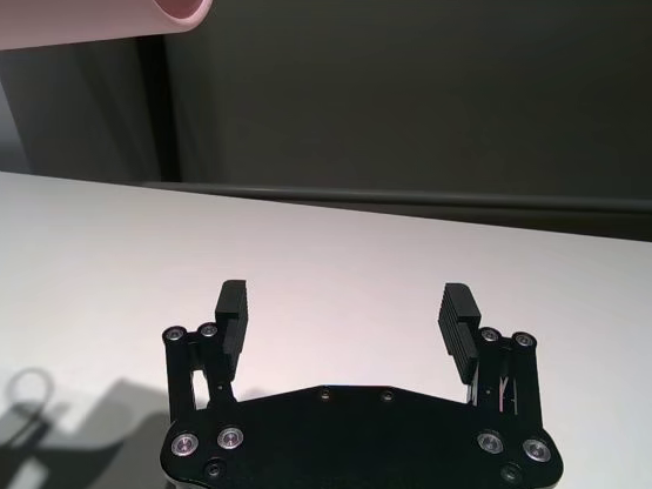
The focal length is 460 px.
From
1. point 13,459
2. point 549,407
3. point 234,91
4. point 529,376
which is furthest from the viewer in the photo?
point 234,91

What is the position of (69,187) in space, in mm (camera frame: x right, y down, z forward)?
(-290, -64, 512)

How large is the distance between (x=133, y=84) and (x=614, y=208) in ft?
2.90

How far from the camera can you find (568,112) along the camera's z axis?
854 millimetres

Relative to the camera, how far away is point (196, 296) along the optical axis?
348mm

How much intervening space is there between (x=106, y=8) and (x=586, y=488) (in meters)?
0.27

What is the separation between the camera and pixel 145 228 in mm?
434

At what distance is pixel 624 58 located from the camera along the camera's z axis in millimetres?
798

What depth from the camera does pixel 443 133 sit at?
0.90 metres

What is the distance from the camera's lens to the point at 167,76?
0.92 metres

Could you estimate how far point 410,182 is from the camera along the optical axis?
0.96 meters

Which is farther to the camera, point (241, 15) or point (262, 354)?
point (241, 15)

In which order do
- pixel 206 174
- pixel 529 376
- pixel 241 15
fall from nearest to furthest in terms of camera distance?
pixel 529 376 → pixel 241 15 → pixel 206 174

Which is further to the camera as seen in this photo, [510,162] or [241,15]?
[510,162]

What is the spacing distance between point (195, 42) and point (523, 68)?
0.60 meters

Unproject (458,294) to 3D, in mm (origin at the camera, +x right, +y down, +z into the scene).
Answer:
(48, 18, 169)

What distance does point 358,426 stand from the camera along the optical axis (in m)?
0.11

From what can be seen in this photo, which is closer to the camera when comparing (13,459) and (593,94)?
(13,459)

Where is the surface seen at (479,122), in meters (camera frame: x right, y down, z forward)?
(0.290, -0.230, 0.878)

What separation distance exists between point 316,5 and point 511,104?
39.5 cm

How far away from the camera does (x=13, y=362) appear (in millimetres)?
288

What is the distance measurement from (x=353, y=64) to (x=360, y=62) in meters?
0.01

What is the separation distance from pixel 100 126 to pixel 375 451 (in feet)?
2.69
